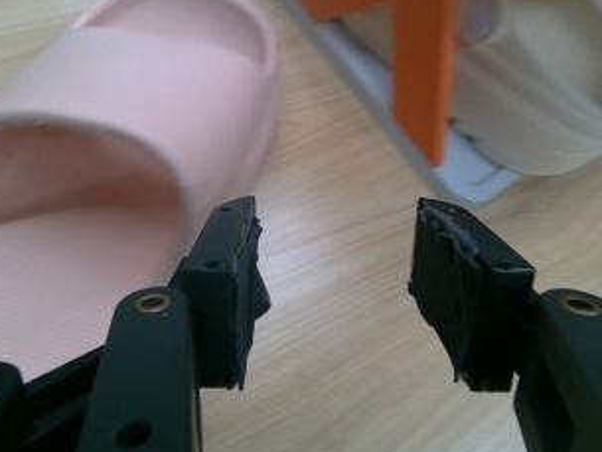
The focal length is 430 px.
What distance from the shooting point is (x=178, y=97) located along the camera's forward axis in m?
0.144

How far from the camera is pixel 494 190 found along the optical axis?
0.238 m

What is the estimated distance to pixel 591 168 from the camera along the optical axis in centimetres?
28.0

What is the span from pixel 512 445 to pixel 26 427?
8.30 inches

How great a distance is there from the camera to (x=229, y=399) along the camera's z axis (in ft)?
0.577

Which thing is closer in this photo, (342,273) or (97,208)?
(97,208)

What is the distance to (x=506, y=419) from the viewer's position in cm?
20.5

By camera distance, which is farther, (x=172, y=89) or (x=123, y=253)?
(x=123, y=253)

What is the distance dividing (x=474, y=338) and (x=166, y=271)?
140 millimetres

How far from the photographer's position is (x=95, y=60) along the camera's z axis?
14.1cm

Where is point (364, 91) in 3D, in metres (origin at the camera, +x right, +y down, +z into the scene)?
(0.036, -0.077, 0.245)

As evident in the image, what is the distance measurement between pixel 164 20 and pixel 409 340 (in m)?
0.191

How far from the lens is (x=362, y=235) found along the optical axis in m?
0.219

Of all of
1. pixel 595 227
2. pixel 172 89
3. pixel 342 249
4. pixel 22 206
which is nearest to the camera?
pixel 172 89

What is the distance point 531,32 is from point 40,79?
21.4cm

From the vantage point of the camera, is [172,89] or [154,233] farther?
[154,233]

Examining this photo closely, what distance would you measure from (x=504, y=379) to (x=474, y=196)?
16.7cm

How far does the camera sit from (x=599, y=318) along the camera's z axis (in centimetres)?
6.8

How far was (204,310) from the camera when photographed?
77mm

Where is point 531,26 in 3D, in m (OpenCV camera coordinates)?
(0.114, -0.098, 0.211)

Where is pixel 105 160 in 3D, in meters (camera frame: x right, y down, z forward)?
(-0.089, -0.030, 0.194)

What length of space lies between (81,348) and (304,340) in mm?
92

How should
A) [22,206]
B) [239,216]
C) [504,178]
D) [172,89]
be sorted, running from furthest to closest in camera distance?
[504,178] → [22,206] → [172,89] → [239,216]
